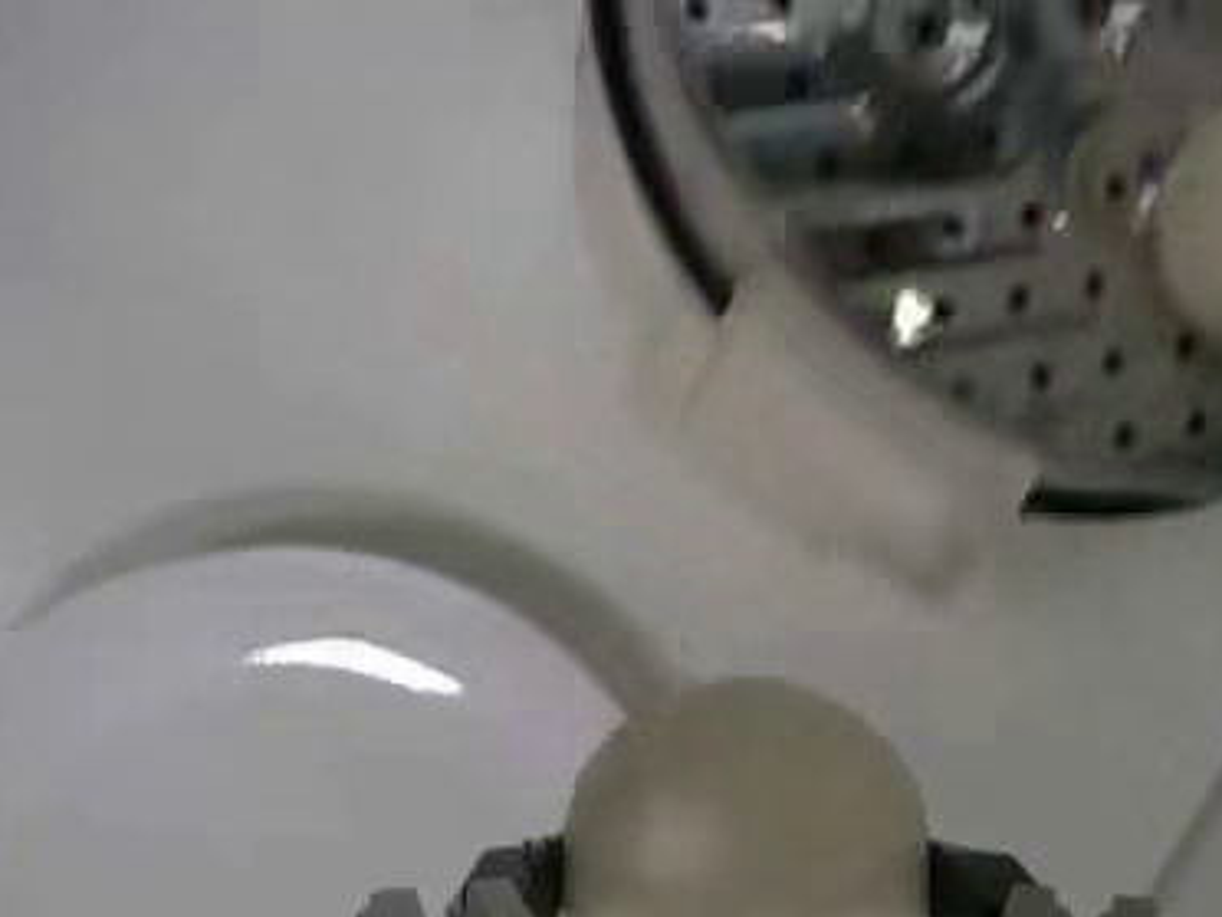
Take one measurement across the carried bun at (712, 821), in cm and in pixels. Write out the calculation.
True size ≈ 7.5 cm
Opposite edges: (566, 821), (924, 821)
Size in pixels = 924 - 566 = 358 px
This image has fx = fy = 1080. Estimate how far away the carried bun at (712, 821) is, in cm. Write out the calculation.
Depth = focal length · true size / size in pixels = 1080 · 7.5 / 358 = 22.6 cm
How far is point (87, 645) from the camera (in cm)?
38.5
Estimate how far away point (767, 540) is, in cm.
44.8
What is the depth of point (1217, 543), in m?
0.485
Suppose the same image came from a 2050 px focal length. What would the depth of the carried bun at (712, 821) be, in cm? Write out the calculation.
Depth = focal length · true size / size in pixels = 2050 · 7.5 / 358 = 42.9 cm
